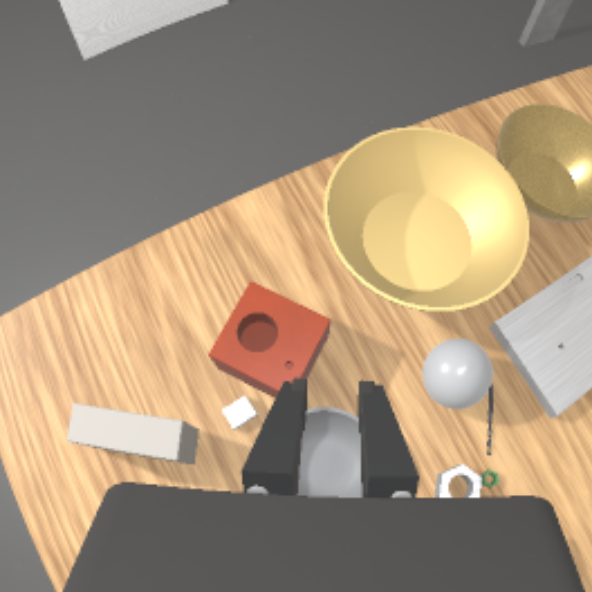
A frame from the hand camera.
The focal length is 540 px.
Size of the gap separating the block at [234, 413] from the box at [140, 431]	1.0 inches
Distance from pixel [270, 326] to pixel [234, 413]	2.9 inches
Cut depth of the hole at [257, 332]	0.9 inches
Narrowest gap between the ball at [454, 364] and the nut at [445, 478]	1.7 inches
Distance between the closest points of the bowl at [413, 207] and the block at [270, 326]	1.4 inches
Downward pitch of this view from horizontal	70°
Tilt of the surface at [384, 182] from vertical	40°
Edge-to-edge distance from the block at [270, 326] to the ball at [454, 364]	3.1 inches
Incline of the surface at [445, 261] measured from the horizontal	0°
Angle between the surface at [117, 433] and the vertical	90°
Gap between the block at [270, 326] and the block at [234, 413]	0.4 inches
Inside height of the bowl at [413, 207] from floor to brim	2.0 inches
